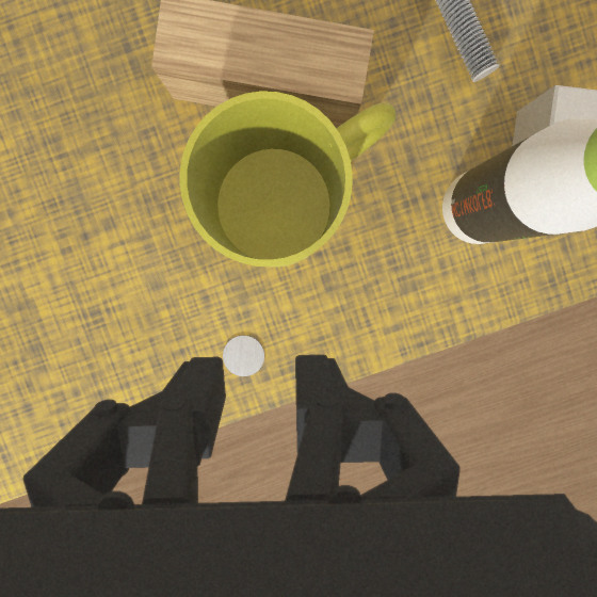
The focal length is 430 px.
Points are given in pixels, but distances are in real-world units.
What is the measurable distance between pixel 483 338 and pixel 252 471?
27.59 inches

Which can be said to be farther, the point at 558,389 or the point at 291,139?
the point at 558,389

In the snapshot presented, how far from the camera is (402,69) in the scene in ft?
0.85

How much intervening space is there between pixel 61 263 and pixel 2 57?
0.411 feet

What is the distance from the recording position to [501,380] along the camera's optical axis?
3.729 ft

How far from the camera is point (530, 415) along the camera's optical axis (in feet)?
3.75

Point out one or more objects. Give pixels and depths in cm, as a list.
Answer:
- mug (273, 175): 25.8 cm
- coin (243, 355): 26.8 cm
- bottle (529, 188): 17.2 cm
- bolt (469, 37): 24.0 cm
- block (259, 55): 21.8 cm

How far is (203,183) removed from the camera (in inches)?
8.46

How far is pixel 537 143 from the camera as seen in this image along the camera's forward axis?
0.17 meters

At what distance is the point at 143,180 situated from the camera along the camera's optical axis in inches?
10.30

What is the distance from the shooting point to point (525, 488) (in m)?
1.16

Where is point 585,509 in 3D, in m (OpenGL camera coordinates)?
(0.773, -0.566, -1.165)

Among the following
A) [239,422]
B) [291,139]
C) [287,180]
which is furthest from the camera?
[239,422]

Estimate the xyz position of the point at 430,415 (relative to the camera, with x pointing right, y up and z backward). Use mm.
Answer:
(347, -308, -1141)

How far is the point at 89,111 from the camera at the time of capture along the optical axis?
10.17 inches

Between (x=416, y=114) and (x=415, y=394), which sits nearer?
(x=416, y=114)

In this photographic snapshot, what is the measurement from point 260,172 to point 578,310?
3.782ft

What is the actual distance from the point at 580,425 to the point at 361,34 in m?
1.26
